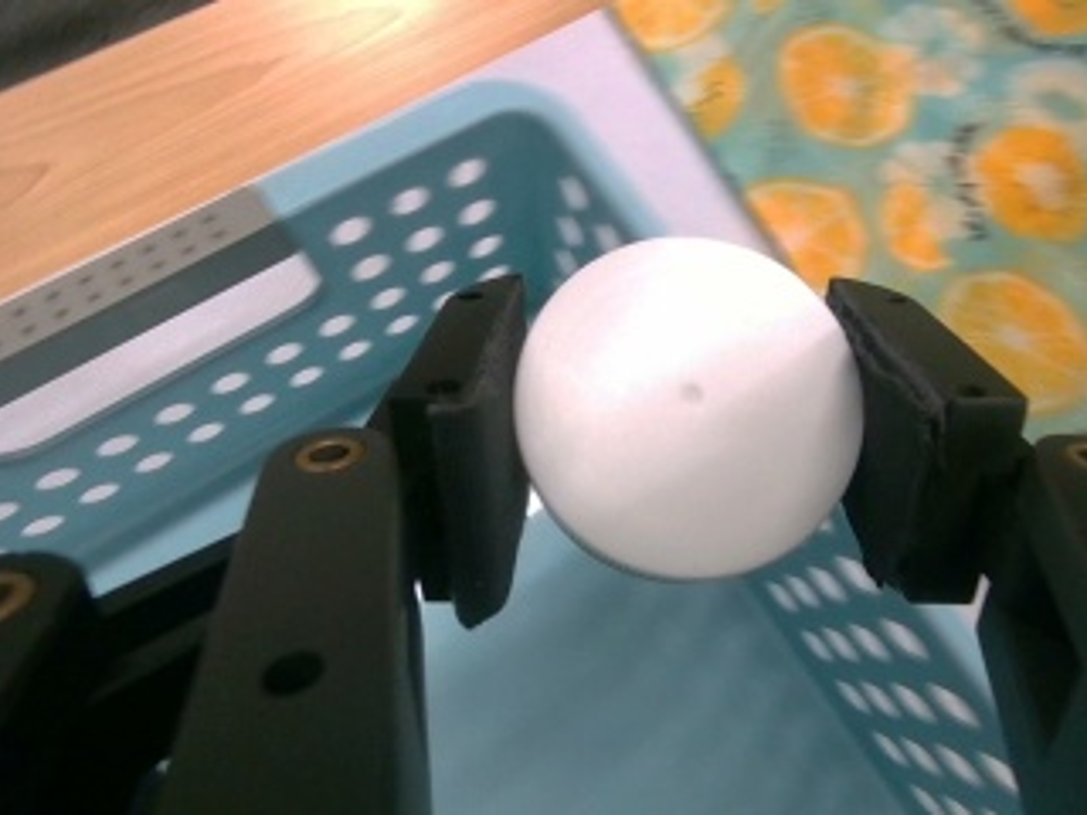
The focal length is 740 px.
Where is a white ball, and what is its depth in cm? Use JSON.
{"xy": [691, 405], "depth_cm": 7.6}
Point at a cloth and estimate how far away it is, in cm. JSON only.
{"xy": [1058, 161], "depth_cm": 26.4}
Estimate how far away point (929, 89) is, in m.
0.27
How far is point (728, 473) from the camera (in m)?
0.08
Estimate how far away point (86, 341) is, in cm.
14.6
